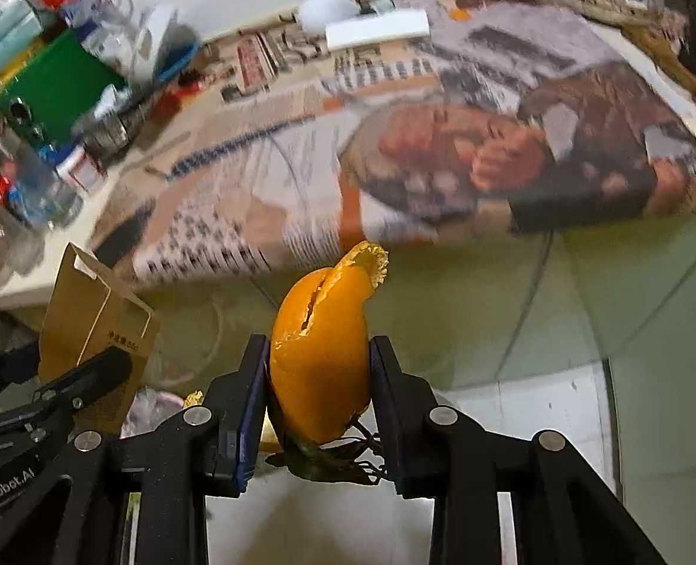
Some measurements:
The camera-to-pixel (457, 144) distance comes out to 12.2 in.
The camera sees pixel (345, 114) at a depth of 14.8 in.
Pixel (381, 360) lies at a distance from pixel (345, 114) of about 13.5 in.
